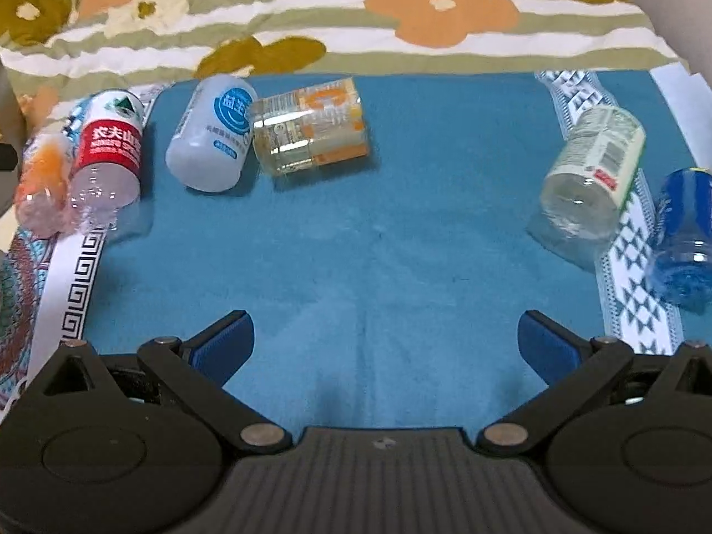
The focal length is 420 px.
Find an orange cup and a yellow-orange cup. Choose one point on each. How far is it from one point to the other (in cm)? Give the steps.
Orange cup: at (41, 186), depth: about 25.0 cm
Yellow-orange cup: at (313, 128), depth: about 26.5 cm
Gap across the image: about 23.3 cm
Depth gap = 26.5 - 25.0 = 1.5 cm
Straight-line distance = sqrt(gap across the image^2 + depth gap^2) = sqrt(23.3^2 + 1.5^2) = 23.3 cm
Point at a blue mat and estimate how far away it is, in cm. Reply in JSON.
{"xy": [377, 220], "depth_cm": 28.7}
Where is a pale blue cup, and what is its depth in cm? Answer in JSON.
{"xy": [216, 134], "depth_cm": 26.1}
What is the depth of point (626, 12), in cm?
65.2
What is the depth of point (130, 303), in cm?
25.9
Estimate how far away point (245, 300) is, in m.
0.261
